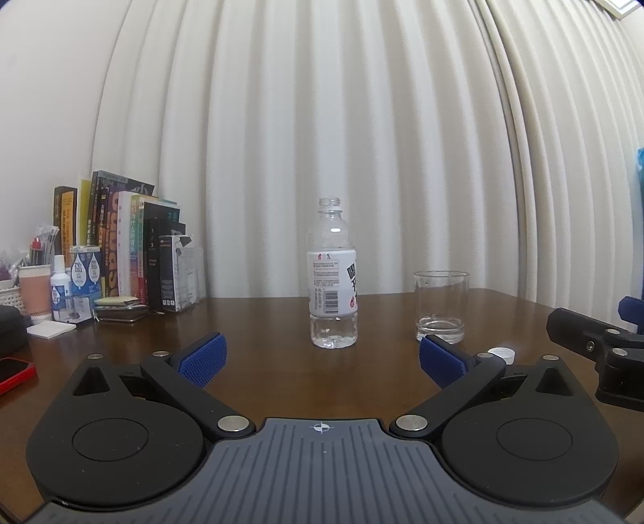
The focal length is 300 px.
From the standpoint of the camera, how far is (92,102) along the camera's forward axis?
2.150 feet

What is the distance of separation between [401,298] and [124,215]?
24.40 inches

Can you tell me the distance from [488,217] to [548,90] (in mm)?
572

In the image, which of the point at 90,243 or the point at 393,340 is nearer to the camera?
the point at 393,340

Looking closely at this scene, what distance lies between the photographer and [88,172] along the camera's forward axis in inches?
27.75

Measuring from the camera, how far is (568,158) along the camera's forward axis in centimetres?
70.5

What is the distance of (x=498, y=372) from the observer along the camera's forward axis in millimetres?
77

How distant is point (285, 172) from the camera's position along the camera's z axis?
73.3cm

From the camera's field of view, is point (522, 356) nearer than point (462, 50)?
Yes

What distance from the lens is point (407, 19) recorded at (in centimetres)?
68.9

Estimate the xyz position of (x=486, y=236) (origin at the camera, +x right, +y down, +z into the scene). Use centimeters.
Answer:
(46.5, -9.0, 76.2)

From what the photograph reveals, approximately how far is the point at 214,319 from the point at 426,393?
396 mm

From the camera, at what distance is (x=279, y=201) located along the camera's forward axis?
732mm

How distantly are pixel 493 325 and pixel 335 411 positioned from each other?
301mm

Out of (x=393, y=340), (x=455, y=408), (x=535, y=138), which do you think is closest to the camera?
(x=455, y=408)

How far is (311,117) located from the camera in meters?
0.715

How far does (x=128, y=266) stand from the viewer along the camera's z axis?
1.729 ft

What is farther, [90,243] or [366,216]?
[366,216]

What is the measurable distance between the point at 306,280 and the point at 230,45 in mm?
737

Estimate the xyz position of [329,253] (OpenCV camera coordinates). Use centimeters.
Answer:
(0.8, -1.6, 33.7)

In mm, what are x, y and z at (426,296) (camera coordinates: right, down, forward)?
(123, 33, 342)

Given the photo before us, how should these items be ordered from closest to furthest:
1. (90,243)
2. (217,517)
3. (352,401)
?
(217,517)
(352,401)
(90,243)

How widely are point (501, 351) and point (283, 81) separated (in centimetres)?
79.9
